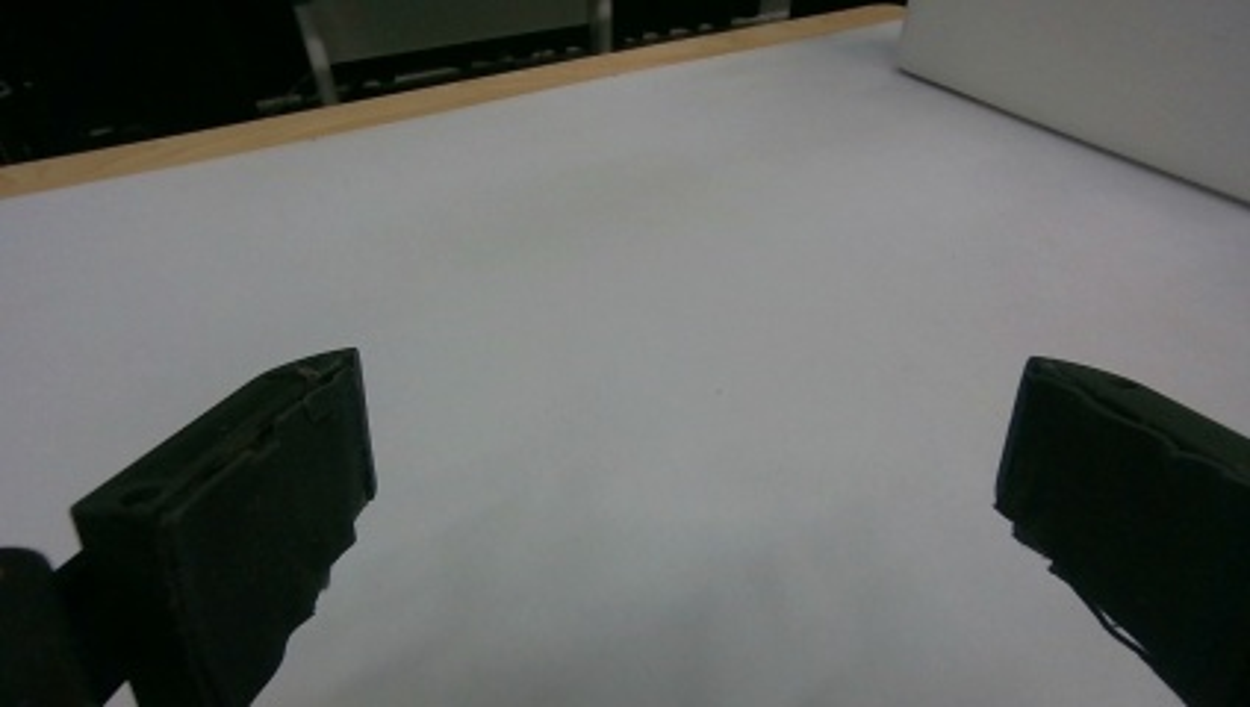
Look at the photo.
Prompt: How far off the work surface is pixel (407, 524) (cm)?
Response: 0.0

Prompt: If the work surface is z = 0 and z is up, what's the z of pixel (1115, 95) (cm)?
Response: 3.2

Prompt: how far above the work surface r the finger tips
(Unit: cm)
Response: 7.5

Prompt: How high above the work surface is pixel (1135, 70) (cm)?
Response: 4.6

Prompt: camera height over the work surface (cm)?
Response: 15.8

